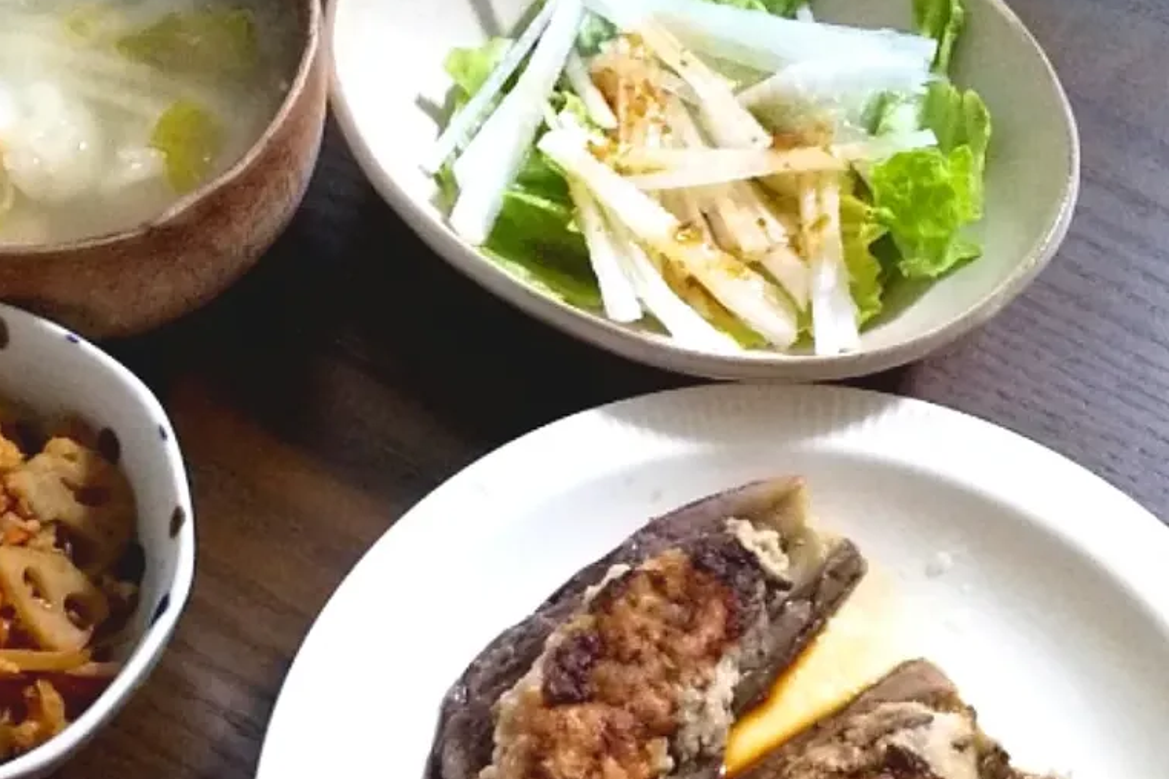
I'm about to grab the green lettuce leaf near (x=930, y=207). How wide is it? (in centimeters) 2.8 centimetres
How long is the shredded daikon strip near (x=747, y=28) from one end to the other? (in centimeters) 8.1 centimetres
